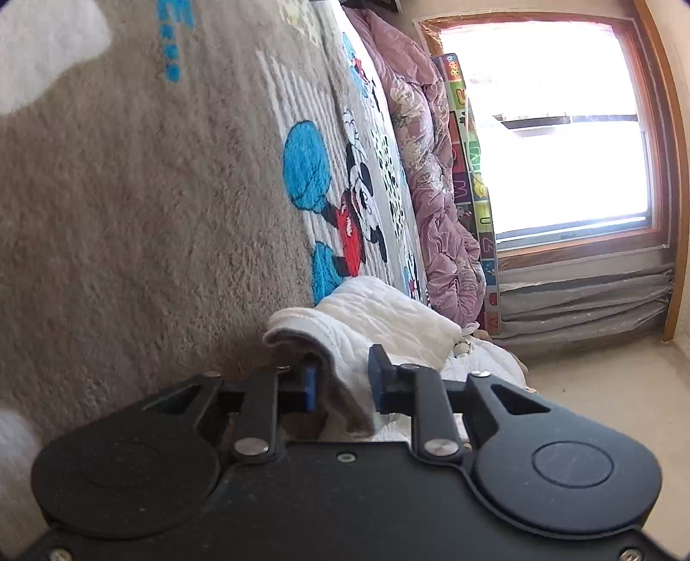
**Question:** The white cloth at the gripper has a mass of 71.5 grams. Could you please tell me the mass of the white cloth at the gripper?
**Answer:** The white cloth has a mass of 71.5 grams.

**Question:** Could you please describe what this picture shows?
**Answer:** A black gripper is at a white cloth on a brown blanket printed with cartoon mice, with a bunched pink floral quilt and a bright wood-framed window beyond.

**Question:** distance camera the printed cartoon mouse at pixel [354, 207]
**Answer:** 401mm

**Question:** The blanket at pixel [151, 216] — depth?
**Answer:** 108mm

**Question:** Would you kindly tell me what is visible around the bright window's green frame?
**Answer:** The window's frame is actually brown wood rather than green, and there is a pale wall around it.

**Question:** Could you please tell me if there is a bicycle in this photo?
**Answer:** No, there is no bicycle in view.

